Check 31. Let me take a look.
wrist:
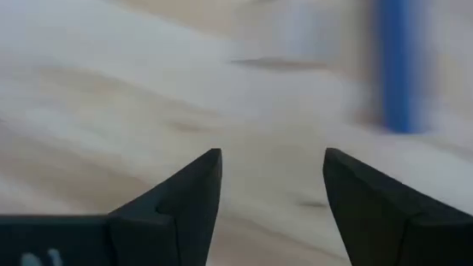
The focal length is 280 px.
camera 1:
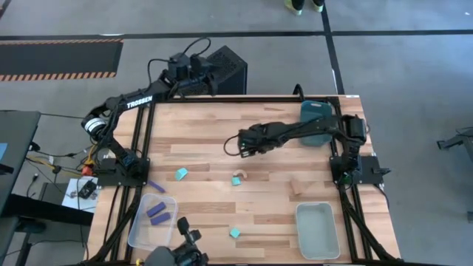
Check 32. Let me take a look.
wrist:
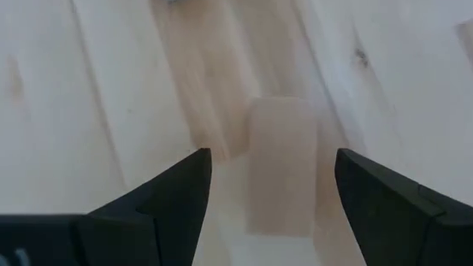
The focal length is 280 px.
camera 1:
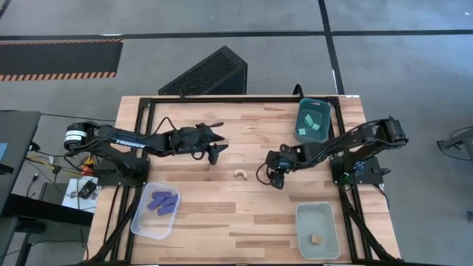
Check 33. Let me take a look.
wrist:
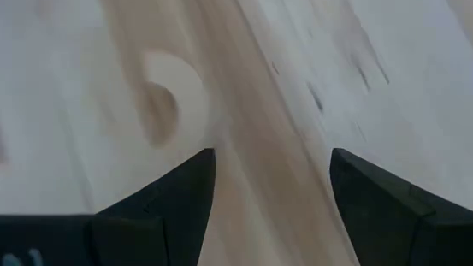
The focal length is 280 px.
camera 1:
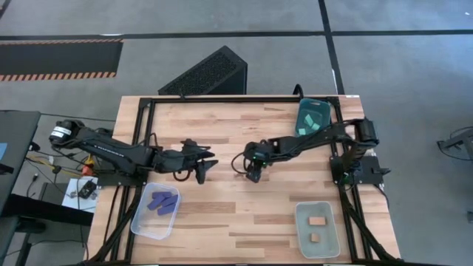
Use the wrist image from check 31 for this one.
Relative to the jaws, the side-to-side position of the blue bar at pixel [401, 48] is 3 inches to the right.
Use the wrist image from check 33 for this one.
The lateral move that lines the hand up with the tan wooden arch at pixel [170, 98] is 2 inches to the left.
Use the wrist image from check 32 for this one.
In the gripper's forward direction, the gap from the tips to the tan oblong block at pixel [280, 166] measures 1 inch.
